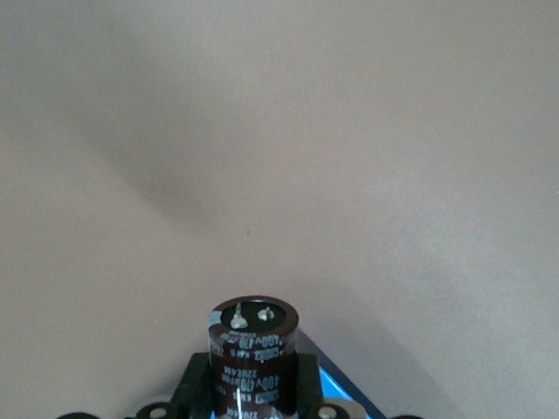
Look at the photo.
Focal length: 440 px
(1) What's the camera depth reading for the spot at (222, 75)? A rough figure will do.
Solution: 26 centimetres.
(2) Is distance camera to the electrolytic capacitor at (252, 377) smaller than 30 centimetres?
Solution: Yes.
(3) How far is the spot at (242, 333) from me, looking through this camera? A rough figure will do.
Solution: 13 centimetres.
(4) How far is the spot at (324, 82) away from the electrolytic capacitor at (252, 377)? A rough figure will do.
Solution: 18 centimetres.
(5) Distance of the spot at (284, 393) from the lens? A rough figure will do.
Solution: 14 centimetres.
